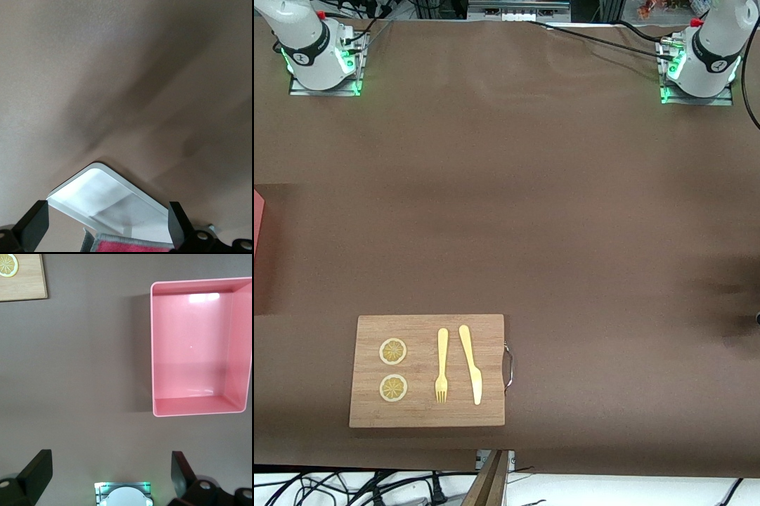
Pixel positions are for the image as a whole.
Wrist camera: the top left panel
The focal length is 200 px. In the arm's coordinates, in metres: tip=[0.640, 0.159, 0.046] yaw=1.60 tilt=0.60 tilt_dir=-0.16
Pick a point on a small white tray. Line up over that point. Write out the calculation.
Small white tray: pixel (110, 202)
Spot straight below the gripper: (117, 157)
Gap right in the image ≈ -0.011 m
Gap up in the image ≈ -0.079 m
Image right, in the arm's axes = (cos(yaw), sin(yaw)) = (cos(1.60), sin(1.60)) = (-0.029, 1.000)
Image up, in the arm's axes = (-sin(yaw), cos(yaw)) = (-1.000, -0.029)
Move = gap right × image right + gap up × image up = -0.011 × (-0.029, 1.000) + (-0.079) × (-1.000, -0.029) = (0.079, -0.009) m
Goal = tip + move = (0.640, 0.159) + (0.079, -0.009) = (0.719, 0.150) m
Length of the move = √(0.079² + (-0.009)²) = 0.080 m
Lined up before moving (within 0.02 m)? 0.080 ≥ 0.02, so no
